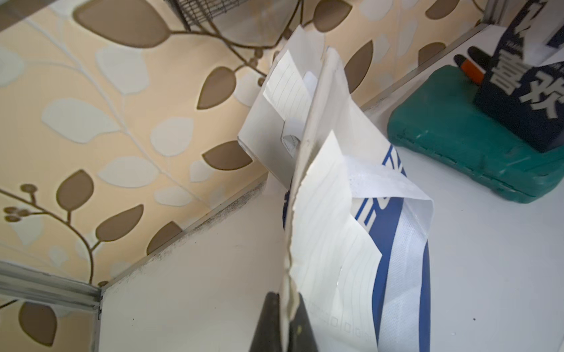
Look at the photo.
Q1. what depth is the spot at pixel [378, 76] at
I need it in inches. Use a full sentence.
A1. The estimated depth of the spot at pixel [378, 76] from the camera is 21 inches.

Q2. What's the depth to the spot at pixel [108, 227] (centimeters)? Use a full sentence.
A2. In this image, the depth of the spot at pixel [108, 227] is roughly 46 centimeters.

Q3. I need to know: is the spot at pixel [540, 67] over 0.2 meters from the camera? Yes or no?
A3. yes

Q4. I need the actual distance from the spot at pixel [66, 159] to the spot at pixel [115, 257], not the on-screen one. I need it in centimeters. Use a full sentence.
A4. The spot at pixel [66, 159] and the spot at pixel [115, 257] sit about 25 centimeters from each other.

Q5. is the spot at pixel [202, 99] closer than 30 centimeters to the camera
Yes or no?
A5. no

